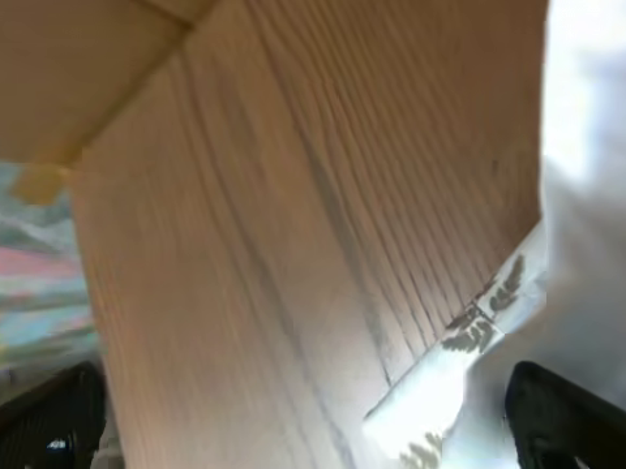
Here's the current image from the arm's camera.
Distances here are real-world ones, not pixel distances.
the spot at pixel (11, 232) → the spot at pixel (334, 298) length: 46.0 cm.
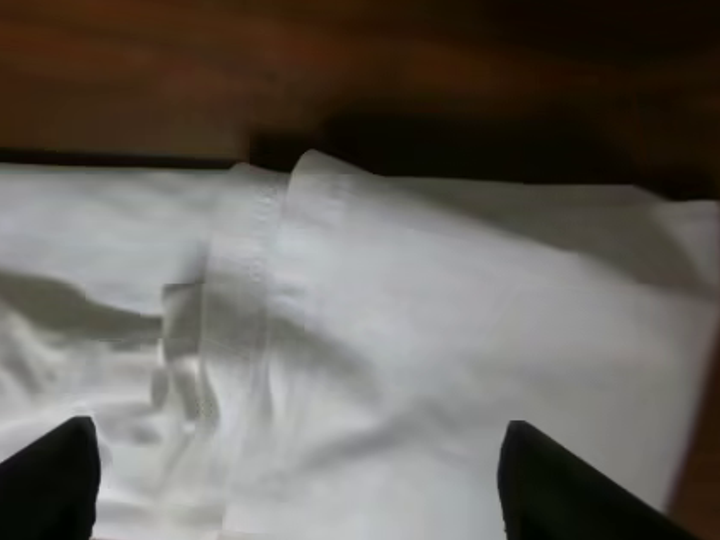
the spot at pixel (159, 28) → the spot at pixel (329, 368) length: 13.4 cm.
